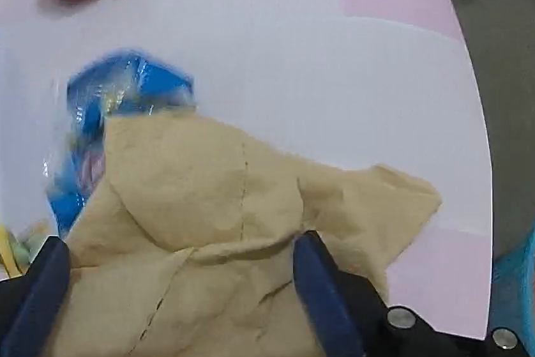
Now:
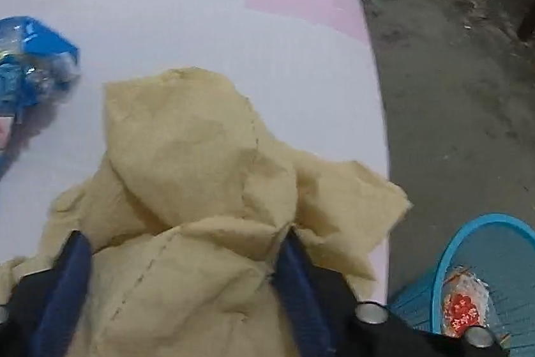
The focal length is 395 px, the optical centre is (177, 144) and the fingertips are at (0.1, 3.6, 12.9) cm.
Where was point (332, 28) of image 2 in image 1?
[434, 28]
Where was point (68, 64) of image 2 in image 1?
[184, 98]
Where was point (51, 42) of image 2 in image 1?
[165, 78]
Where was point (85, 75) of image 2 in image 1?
[200, 105]
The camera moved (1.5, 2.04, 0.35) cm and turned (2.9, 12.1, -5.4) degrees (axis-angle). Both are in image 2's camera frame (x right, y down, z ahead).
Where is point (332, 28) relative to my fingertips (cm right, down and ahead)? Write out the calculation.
Match in image 1: (434, 28)
Lens distortion: too large to triangulate
Depth: about 18.4 cm
Right of the camera: about 7.9 cm
Down from the camera: about -5.9 cm
Offset = (right, down, depth) - fingertips = (7.9, -5.9, 18.4) - (0.1, 3.6, 12.9) = (7.8, -9.5, 5.5) cm
Between the fingers? no
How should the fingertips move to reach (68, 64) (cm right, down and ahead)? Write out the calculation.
Match in image 1: (184, 98)
Lens distortion: small
Corrected for the turn = (184, 98) rotated by (-2.9, -12.1, 5.4) degrees = (103, 114)
Shift in y = 114 - 64 = 50 px
Pixels from centre = 114 - 144 = -30 px
Depth = (focal length * move down - pixels from centre * move ahead) / shift = (395 * 2.04 - (-30) * 0.35) / 50 = (805.8 - (-10.5)) / 50 = 816.3 / 50 = 16.3 cm
Right of the camera: about -4.7 cm
Down from the camera: about -3.4 cm
Offset = (right, down, depth) - fingertips = (-4.7, -3.4, 16.3) - (0.1, 3.6, 12.9) = (-4.8, -7.0, 3.4) cm
Between the fingers? no
